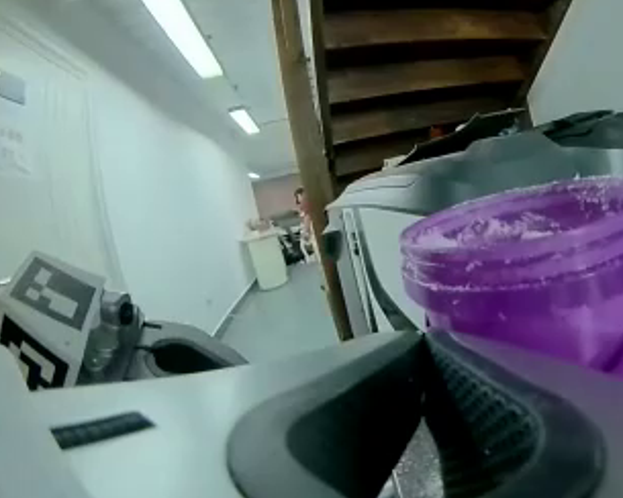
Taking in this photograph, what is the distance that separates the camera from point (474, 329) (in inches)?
4.99

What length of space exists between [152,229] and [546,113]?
3.156 m

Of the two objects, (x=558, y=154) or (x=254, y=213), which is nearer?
(x=558, y=154)

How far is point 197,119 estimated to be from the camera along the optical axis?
374.2cm

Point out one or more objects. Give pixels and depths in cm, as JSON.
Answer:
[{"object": "bucket", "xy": [546, 266], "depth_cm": 9.6}]

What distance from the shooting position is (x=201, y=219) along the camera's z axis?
3.713 meters

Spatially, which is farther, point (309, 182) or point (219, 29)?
point (219, 29)

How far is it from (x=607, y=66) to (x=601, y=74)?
5.4 cm

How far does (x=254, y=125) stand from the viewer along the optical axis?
429.5 centimetres

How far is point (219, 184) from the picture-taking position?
4292 mm

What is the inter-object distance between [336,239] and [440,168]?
439 millimetres

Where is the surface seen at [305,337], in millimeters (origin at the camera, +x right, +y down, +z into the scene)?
(-75, 811, 2961)

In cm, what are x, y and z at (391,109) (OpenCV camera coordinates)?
(40.0, -76.2, 153.3)

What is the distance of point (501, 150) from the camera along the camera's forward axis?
455mm

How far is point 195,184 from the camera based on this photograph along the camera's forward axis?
3656 mm

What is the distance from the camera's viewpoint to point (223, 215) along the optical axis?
433.3 cm

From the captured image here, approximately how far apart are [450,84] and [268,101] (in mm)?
3330

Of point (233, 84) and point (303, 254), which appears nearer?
point (233, 84)
